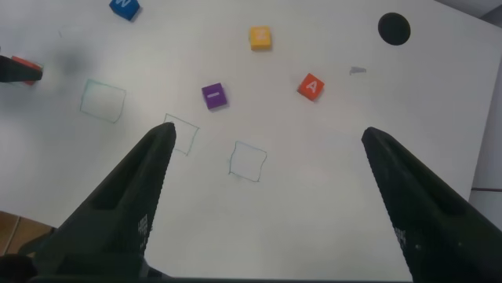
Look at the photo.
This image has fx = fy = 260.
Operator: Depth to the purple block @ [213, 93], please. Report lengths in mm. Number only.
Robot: 371
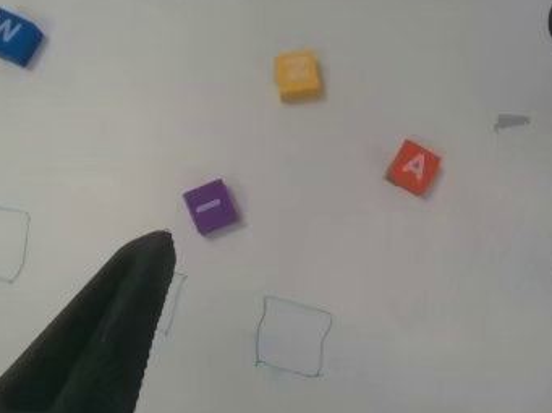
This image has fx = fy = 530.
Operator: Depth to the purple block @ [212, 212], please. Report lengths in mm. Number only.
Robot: 367
